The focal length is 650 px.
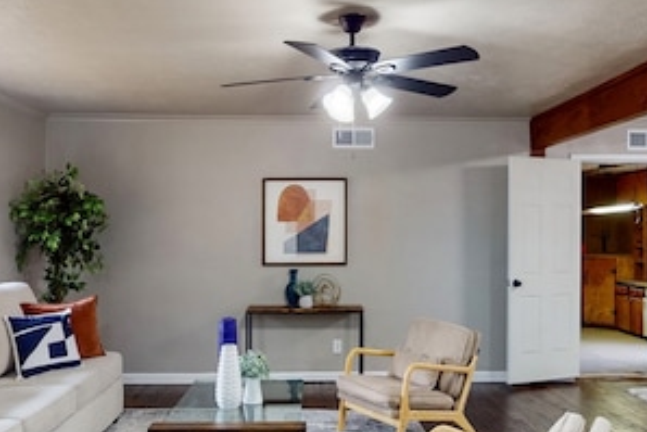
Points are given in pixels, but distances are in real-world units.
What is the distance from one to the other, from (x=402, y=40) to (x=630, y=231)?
297 inches

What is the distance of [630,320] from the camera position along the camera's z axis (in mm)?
9173

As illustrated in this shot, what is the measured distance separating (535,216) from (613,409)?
5.63 feet

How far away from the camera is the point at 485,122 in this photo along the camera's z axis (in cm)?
609

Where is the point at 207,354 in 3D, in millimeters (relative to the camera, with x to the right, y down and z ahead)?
(-1057, 1259, 5816)

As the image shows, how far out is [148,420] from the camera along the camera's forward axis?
182 inches

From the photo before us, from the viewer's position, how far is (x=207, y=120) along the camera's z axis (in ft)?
19.3

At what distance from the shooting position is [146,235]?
19.3ft

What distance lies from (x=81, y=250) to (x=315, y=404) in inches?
91.2

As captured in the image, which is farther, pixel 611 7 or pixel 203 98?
pixel 203 98

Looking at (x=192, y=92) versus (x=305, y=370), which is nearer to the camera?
(x=192, y=92)

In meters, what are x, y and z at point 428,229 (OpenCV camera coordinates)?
(0.96, 0.12, 6.02)

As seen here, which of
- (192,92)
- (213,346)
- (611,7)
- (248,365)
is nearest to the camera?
(611,7)

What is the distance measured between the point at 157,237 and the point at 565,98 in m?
3.67

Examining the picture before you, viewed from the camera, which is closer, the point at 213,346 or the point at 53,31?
the point at 53,31

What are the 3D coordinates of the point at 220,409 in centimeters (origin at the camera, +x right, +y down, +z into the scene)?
(-55, 102, 338)

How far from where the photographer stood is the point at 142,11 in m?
3.06

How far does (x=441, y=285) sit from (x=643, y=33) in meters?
3.07

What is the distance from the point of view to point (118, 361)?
180 inches

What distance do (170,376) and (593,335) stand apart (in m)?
6.05

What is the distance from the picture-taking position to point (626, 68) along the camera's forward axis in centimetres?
422

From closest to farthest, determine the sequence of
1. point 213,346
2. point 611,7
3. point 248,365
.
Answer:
1. point 611,7
2. point 248,365
3. point 213,346

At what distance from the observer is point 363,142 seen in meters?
5.97
